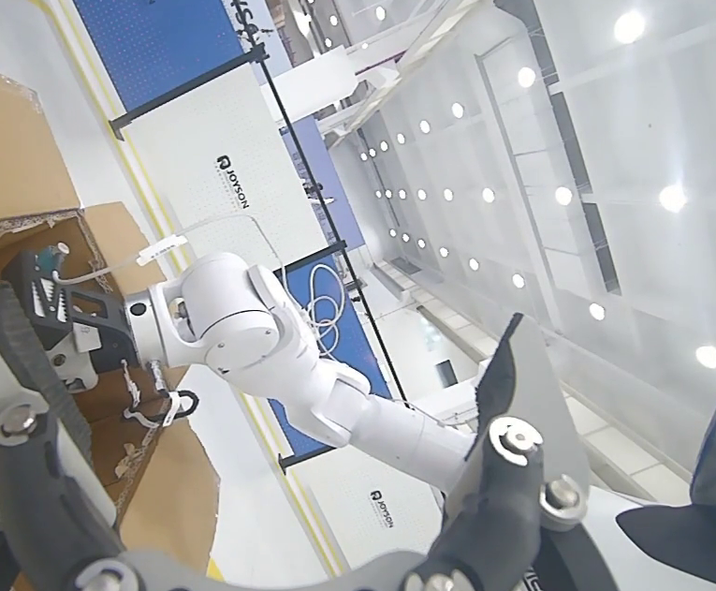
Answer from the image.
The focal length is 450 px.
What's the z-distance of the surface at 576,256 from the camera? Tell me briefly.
6.08 m.
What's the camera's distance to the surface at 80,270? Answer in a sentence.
That's 0.43 m.
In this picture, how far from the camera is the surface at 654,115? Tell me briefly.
4.59 m from the camera.
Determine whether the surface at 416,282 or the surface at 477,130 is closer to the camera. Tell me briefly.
The surface at 477,130, it seems.
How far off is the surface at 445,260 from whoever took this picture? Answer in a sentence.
That's 7.83 m.
